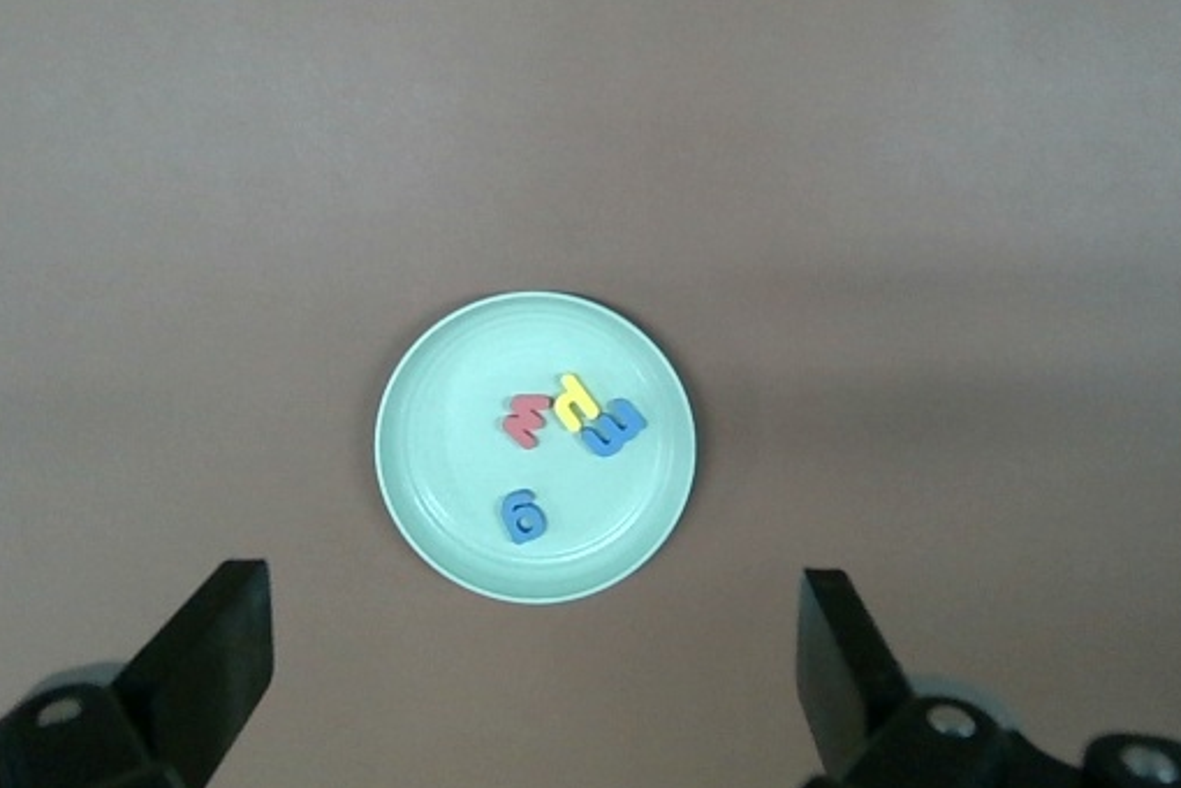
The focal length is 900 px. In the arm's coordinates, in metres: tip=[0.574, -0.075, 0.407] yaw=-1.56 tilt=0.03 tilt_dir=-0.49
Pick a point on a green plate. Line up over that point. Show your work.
Green plate: pixel (610, 497)
Spot straight below the gripper: (570, 330)
Offset right in the picture ≈ 0.024 m
Offset up in the picture ≈ -0.110 m
Picture right, in the arm's axes = (cos(yaw), sin(yaw)) = (cos(-1.56), sin(-1.56)) = (0.011, -1.000)
Picture up, in the arm's axes = (-sin(yaw), cos(yaw)) = (1.000, 0.011)
Move = offset right × picture right + offset up × picture up = 0.024 × (0.011, -1.000) + (-0.110) × (1.000, 0.011) = (-0.110, -0.025) m
Target = tip + move = (0.574, -0.075) + (-0.110, -0.025) = (0.464, -0.100) m
Length of the move = √((-0.110)² + (-0.025)²) = 0.113 m
Lined up already (within 0.02 m)? 0.113 ≥ 0.02, so no
